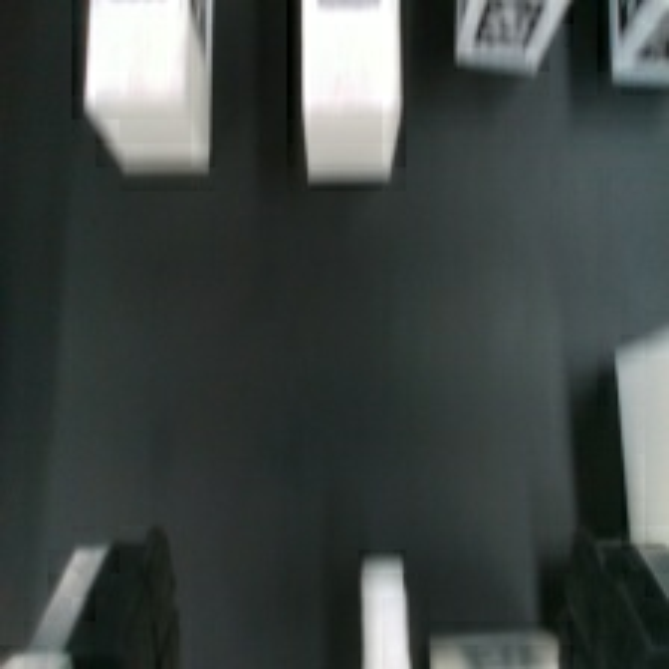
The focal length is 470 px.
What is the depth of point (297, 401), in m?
0.164
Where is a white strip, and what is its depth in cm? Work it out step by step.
Pixel: (383, 613)
Opposite edges: (362, 612), (407, 612)
Span in pixels = 407 - 362 = 45 px
Real span ≈ 1.3 cm
Distance = focal length × real span / span in pixels = 470 × 1.3 / 45 = 13.6 cm
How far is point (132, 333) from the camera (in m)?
0.166
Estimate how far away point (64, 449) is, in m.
0.161
